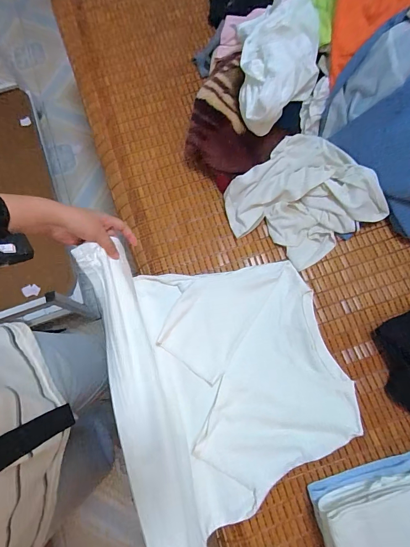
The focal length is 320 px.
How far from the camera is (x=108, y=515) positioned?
1.06 m

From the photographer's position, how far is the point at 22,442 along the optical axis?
368mm

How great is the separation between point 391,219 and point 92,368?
727mm

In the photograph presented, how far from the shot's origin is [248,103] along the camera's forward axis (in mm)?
673

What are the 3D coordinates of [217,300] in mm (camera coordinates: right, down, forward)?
(29, 60, 715)

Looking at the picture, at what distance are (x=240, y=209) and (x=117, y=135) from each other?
0.39 metres

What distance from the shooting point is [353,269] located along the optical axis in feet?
2.42

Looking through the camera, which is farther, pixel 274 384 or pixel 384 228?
pixel 384 228

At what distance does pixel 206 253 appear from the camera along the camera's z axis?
75.6 centimetres

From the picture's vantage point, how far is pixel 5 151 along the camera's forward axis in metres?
1.40

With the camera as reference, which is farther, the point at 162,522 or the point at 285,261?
the point at 285,261

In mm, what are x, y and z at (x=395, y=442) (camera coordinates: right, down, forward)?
(380, 336, 645)

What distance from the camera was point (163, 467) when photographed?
51.1cm

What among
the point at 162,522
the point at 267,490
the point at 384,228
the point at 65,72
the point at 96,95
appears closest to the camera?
the point at 162,522

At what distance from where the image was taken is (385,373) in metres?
0.68

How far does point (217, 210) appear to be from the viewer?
0.78m

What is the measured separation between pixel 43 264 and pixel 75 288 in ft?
0.45

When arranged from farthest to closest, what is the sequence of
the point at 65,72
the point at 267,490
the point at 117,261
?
the point at 65,72 → the point at 267,490 → the point at 117,261

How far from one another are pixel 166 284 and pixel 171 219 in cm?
16.5

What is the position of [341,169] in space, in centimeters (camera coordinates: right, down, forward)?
(30.5, -23.1, 72.3)

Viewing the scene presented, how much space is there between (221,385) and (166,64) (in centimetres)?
87.2

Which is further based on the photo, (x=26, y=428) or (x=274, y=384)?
(x=274, y=384)

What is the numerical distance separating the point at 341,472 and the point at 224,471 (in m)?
0.23
